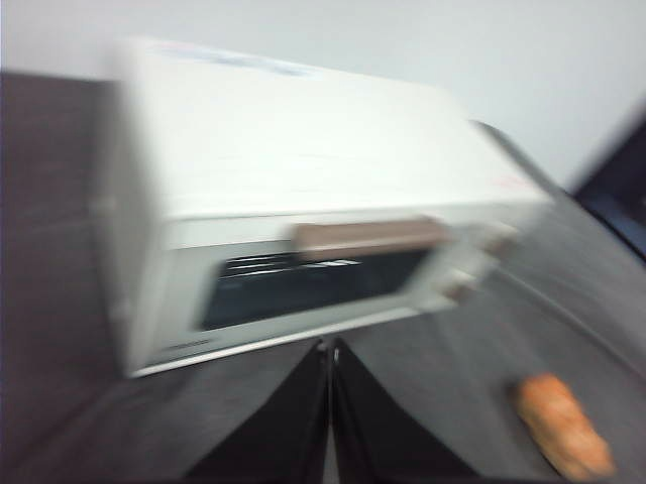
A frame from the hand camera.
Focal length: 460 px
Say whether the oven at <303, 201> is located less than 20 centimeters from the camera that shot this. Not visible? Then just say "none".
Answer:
no
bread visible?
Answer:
yes
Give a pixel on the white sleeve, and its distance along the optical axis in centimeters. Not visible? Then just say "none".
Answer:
none
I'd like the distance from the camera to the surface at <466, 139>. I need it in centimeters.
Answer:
approx. 47.7 centimeters
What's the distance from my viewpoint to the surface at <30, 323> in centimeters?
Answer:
approx. 39.0 centimeters
